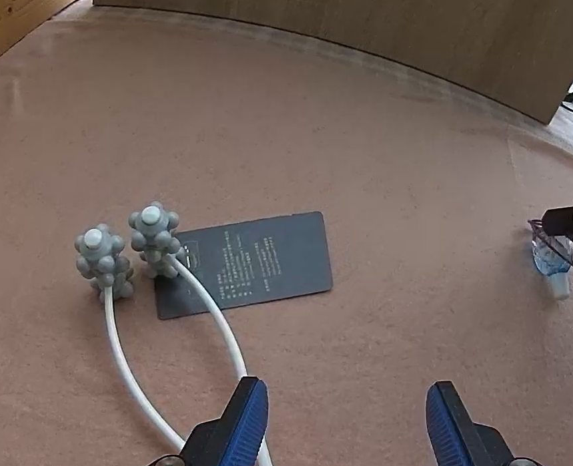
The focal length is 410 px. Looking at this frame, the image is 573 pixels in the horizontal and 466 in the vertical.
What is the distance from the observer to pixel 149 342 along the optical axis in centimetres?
18.3

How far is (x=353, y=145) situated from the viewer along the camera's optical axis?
0.965 ft

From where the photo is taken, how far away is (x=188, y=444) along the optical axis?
0.276ft

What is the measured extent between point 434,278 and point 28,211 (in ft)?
0.824

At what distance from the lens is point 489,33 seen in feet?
1.165

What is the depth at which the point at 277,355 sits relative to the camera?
0.623 ft

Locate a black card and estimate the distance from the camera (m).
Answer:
(252, 262), 0.218 m

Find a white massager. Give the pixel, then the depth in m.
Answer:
(229,339), 0.175 m

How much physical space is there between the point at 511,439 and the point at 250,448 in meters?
0.162

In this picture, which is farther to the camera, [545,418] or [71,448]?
[545,418]

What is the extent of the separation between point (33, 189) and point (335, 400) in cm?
21.7

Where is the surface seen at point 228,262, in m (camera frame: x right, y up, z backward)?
(-0.031, -0.015, -0.216)

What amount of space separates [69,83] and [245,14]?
0.641 ft

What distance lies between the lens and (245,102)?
0.304m

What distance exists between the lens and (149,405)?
0.505 ft

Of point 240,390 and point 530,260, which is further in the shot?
point 530,260

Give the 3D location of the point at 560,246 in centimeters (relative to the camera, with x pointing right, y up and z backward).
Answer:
(19.4, -0.5, -24.5)

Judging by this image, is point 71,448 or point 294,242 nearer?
point 71,448

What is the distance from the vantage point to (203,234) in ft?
0.736
